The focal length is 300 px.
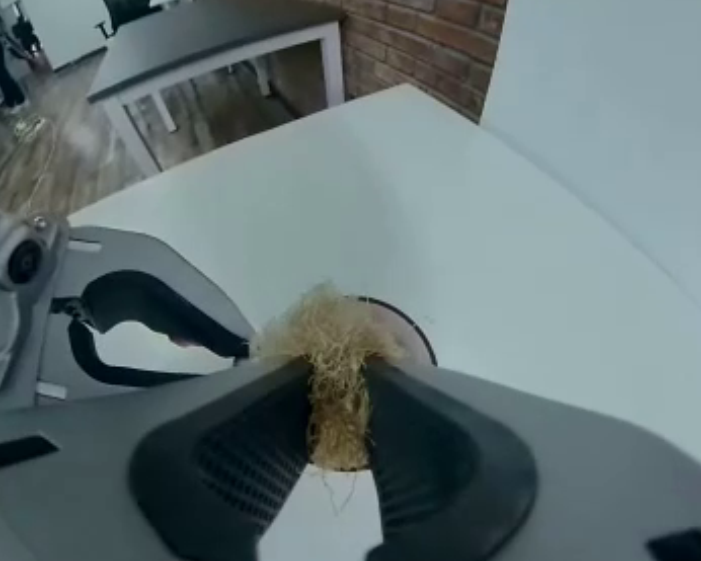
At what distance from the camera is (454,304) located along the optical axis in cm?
24.9

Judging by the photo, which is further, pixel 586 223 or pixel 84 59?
pixel 84 59

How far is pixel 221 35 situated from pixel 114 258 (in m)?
0.92

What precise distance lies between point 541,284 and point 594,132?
0.17 metres

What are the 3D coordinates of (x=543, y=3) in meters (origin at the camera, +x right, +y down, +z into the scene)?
(0.198, -0.260, 0.191)

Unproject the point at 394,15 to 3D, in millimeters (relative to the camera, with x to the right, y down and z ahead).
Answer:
(116, -656, 577)

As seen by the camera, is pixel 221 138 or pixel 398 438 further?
pixel 221 138

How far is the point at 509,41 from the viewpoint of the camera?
254 mm

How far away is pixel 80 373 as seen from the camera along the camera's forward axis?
0.11m

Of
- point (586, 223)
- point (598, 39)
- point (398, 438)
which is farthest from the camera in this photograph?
point (586, 223)

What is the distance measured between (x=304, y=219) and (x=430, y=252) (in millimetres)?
126

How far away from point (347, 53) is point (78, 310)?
106.7cm

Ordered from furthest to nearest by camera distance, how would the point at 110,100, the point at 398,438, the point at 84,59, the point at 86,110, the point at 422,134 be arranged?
the point at 84,59, the point at 86,110, the point at 110,100, the point at 422,134, the point at 398,438

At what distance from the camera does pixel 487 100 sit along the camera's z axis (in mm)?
332

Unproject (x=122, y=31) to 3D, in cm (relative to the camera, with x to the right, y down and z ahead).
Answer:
(-110.2, -110.5, 91.7)

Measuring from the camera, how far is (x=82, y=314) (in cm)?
11.6

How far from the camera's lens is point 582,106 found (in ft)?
0.75

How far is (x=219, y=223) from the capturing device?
0.988 feet

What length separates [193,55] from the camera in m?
0.62

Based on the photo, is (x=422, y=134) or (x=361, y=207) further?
(x=422, y=134)

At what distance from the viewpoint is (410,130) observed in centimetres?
36.1

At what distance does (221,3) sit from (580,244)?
5.230 ft

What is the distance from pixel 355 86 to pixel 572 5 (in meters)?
0.89
